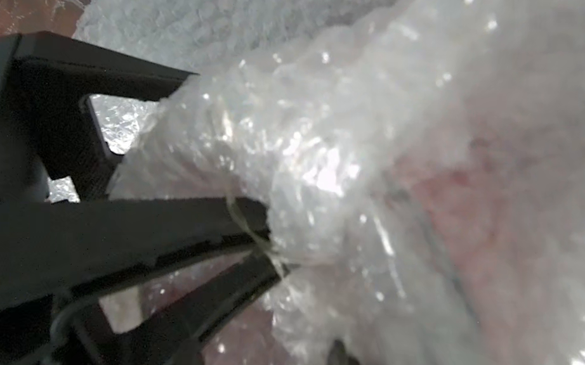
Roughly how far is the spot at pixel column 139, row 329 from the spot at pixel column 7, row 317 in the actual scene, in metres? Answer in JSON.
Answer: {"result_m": 0.042}
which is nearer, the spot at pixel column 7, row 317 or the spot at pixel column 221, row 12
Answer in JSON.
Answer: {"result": "spot at pixel column 7, row 317"}
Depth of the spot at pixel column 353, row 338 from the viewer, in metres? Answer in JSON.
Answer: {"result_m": 0.096}
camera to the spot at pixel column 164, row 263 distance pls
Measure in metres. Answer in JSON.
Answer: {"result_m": 0.090}
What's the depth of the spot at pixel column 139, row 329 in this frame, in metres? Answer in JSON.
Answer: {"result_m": 0.113}
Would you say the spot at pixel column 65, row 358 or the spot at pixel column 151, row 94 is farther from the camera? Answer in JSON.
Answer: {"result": "spot at pixel column 151, row 94"}
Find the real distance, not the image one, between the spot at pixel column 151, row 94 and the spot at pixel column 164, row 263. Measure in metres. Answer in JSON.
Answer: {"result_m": 0.064}
